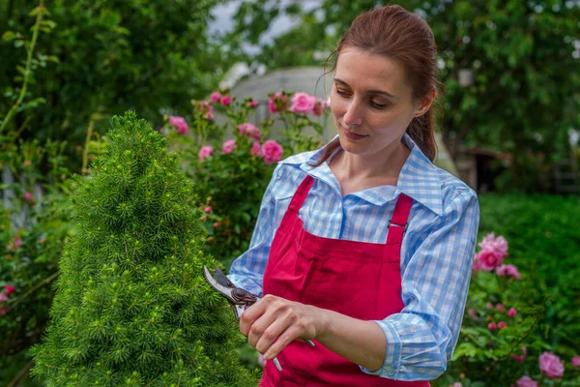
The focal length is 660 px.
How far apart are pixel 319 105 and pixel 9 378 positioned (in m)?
2.37

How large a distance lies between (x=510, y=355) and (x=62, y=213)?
2.21 m

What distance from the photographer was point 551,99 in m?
13.0

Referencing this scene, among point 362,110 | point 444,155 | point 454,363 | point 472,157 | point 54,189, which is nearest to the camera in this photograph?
point 362,110

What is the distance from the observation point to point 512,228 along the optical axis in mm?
8781

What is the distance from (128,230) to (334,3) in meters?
13.4

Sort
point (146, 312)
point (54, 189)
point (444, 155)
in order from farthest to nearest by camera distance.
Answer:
point (444, 155) → point (54, 189) → point (146, 312)

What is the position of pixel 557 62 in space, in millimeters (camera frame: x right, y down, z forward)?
(5260, -2578, 12930)

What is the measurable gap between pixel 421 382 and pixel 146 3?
4.29m

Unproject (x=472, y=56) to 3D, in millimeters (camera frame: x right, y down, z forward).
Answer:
(3854, -2893, 13898)

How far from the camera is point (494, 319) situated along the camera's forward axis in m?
3.04

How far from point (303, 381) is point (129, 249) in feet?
2.03

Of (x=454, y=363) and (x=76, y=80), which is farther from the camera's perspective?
(x=76, y=80)

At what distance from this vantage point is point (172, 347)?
1.38 m

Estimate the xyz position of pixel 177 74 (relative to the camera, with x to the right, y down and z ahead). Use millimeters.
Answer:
(-986, -1045, 5750)

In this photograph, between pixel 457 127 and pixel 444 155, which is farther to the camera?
pixel 457 127

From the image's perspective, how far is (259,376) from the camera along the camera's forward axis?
1.73 meters

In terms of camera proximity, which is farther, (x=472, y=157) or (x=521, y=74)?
(x=472, y=157)

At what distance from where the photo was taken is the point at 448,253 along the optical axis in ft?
5.09

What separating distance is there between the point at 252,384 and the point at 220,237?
1.46m

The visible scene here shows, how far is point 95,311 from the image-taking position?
4.40ft

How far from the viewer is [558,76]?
13.1 meters

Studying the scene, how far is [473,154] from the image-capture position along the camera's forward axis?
17.6 m
